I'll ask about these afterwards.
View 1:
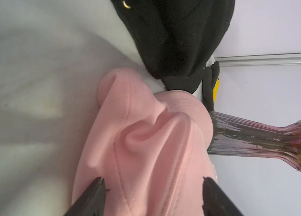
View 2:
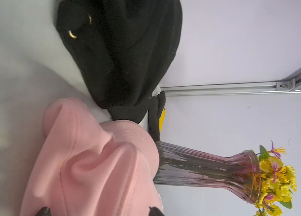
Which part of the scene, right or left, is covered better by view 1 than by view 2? Left
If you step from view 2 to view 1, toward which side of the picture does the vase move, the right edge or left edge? Right edge
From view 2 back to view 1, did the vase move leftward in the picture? No
